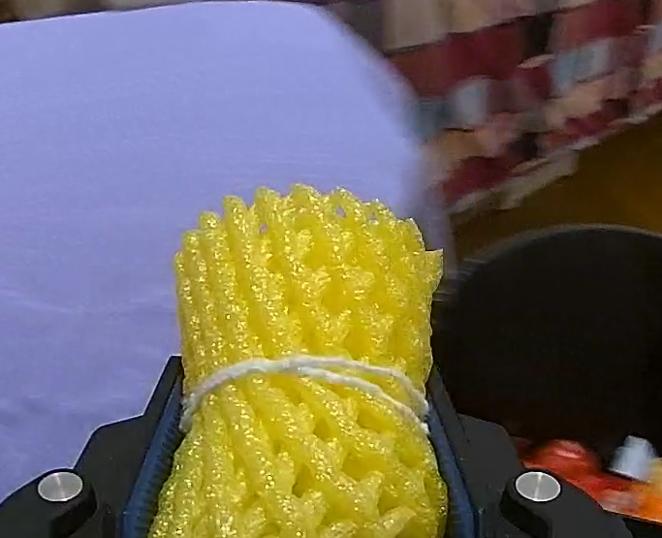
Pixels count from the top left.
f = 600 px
| camera-to-spot at (563, 1) distance | 607 mm |
| camera range to the spot at (238, 381) | 85 mm |
| farther target (the spot at (552, 5), the spot at (395, 447)) | The spot at (552, 5) |
| closer to camera (the spot at (213, 259) vs the spot at (332, 423)) | The spot at (332, 423) |
| the spot at (115, 451) observed depth | 84 mm |
